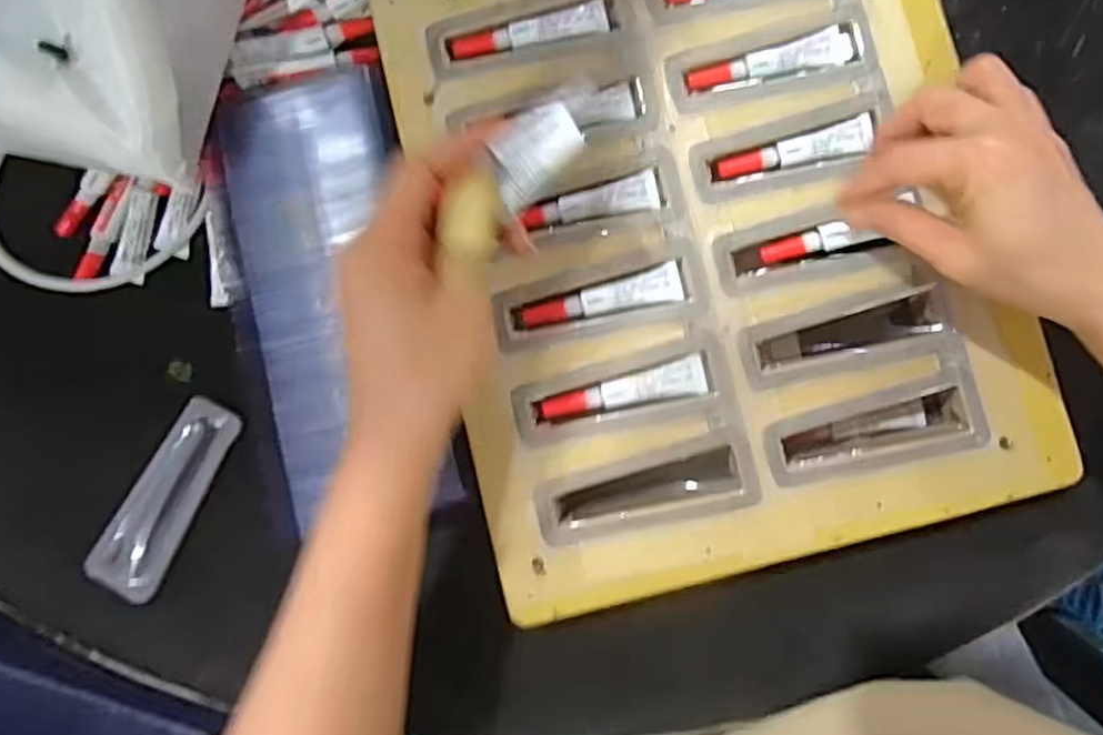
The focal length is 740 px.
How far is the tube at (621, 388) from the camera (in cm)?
37.8
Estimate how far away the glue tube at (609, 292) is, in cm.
38.3
